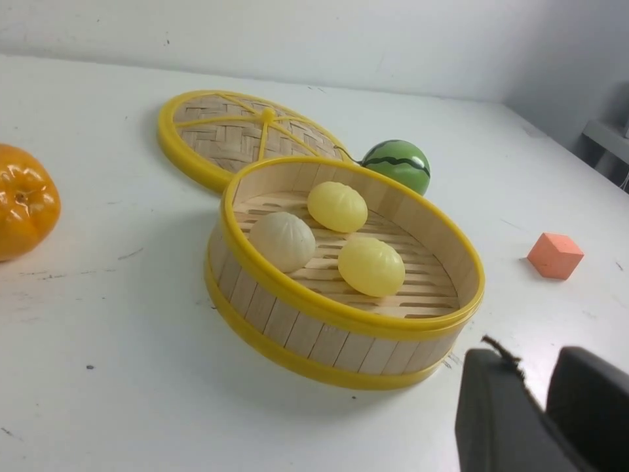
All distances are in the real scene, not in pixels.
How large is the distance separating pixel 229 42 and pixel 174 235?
39.9 cm

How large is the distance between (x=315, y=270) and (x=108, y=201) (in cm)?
19.0

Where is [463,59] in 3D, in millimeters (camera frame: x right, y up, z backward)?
(261, 310, -1054)

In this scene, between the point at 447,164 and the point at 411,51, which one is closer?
the point at 447,164

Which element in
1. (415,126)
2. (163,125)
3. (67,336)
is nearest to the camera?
(67,336)

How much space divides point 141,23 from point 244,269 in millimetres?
454

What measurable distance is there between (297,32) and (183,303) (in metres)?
0.535

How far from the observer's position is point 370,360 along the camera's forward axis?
409 millimetres

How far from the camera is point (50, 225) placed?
1.333 feet

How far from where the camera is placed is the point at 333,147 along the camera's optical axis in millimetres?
679

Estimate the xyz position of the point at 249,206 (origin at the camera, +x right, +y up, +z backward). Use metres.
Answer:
(-0.057, 0.026, -0.515)

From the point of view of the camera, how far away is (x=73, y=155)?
547 mm

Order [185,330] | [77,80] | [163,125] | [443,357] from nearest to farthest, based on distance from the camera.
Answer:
[185,330]
[443,357]
[163,125]
[77,80]

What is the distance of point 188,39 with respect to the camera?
767mm

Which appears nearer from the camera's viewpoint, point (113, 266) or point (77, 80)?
point (113, 266)

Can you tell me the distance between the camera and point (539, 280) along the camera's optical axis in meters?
0.657

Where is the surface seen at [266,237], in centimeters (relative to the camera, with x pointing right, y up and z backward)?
(-3.6, -0.1, -43.8)

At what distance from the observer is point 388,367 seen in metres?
0.418

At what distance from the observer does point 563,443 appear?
0.094m

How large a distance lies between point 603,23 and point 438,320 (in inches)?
39.75

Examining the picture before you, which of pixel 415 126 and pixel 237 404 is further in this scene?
pixel 415 126

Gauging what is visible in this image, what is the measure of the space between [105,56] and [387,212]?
413mm

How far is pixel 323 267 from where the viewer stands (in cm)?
48.3
